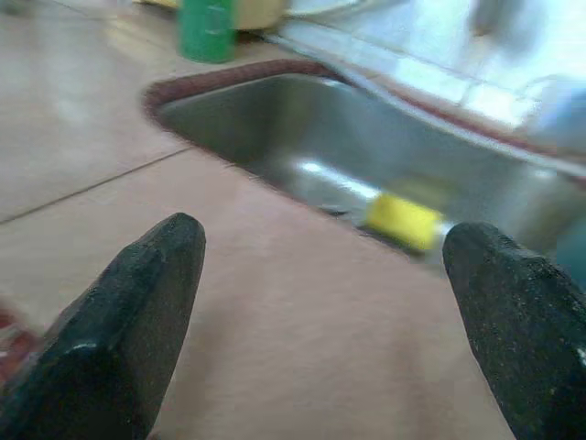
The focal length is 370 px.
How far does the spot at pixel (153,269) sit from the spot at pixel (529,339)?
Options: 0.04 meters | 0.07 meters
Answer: 0.07 meters
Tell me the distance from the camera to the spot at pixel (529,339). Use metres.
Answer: 0.07 meters
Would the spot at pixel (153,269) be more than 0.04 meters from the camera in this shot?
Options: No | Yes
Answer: Yes
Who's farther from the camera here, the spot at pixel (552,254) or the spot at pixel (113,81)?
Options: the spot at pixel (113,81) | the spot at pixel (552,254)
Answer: the spot at pixel (552,254)
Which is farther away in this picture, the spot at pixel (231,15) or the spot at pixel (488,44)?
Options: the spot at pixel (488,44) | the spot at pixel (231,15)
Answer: the spot at pixel (488,44)
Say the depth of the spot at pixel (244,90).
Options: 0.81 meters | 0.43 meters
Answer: 0.43 meters
